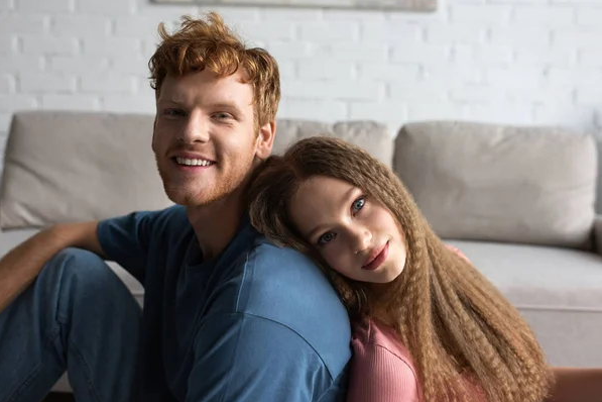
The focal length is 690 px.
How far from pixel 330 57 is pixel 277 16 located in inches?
10.1

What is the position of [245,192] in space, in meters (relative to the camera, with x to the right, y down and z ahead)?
(-0.10, -0.01, 1.19)

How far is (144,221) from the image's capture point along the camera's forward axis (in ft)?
4.78

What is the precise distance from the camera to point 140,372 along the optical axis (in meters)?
1.24

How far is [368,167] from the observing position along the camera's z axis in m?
1.07

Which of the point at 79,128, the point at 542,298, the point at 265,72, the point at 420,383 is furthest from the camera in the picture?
the point at 79,128

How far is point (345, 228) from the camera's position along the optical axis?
1.03 meters

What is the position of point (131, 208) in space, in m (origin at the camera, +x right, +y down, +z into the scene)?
(-0.54, 0.02, 2.22)

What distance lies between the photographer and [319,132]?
2313 mm

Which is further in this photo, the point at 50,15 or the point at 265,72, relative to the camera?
the point at 50,15

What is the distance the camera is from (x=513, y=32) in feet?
8.83

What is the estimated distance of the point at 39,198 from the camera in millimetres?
2249

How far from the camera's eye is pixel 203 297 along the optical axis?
3.74 ft

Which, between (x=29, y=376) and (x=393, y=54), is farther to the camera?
(x=393, y=54)

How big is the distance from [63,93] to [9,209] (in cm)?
67

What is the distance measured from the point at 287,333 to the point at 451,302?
1.11 feet

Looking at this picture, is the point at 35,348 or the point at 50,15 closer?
the point at 35,348

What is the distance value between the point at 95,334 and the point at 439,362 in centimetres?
61

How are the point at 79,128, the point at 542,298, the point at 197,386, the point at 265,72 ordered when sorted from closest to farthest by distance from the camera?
the point at 197,386, the point at 265,72, the point at 542,298, the point at 79,128

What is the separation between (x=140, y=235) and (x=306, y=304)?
64cm

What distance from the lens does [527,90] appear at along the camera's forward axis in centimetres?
273

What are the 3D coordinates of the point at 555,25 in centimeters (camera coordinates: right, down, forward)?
(99, -68, 269)

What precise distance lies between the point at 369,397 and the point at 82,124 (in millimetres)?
1681
